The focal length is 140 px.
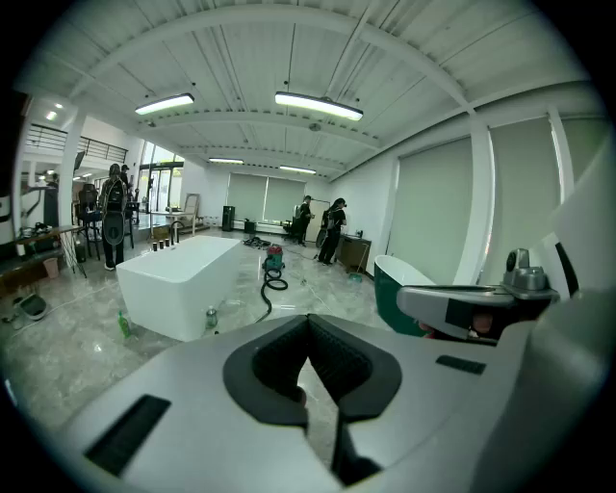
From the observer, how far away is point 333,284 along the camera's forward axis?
8.291 feet

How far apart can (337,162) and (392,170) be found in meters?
2.38

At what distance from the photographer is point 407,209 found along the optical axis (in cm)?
238.2

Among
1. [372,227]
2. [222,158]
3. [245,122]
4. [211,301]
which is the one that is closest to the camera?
[211,301]

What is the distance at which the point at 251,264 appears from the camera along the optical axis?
9.425ft

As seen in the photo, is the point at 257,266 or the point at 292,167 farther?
the point at 292,167

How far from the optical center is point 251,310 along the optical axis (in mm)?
1534

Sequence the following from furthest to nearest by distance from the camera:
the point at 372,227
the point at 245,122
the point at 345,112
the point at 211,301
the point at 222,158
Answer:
the point at 222,158 > the point at 372,227 > the point at 245,122 > the point at 345,112 > the point at 211,301

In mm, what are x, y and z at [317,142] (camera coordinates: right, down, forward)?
(257, -2623, 3289)

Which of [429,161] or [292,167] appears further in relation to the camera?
[292,167]

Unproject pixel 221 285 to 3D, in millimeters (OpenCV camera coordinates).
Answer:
(-1000, 487, 1538)

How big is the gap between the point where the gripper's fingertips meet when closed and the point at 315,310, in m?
1.80

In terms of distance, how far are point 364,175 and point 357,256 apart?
2.26 meters

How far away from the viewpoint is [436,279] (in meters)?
1.70

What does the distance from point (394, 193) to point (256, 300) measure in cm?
317.9

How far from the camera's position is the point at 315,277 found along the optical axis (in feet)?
8.90

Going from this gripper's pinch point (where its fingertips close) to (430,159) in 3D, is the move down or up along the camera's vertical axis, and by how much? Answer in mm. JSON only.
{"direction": "up", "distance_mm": 1487}

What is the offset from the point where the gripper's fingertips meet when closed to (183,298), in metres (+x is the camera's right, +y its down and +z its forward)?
(-0.905, 0.345, 0.724)

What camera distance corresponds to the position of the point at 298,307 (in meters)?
1.75

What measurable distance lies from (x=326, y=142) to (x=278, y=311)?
150.95 inches

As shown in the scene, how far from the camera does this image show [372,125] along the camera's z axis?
2.19 m

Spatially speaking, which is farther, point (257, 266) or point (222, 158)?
point (222, 158)

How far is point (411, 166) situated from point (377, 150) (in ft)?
2.99

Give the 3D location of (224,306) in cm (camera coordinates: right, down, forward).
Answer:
(-95.9, 73.0, 149.2)

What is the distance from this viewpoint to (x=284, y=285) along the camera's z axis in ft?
7.30

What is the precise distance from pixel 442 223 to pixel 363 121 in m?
2.24

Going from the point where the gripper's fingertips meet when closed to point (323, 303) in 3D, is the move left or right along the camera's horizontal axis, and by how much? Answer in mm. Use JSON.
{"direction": "right", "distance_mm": 223}
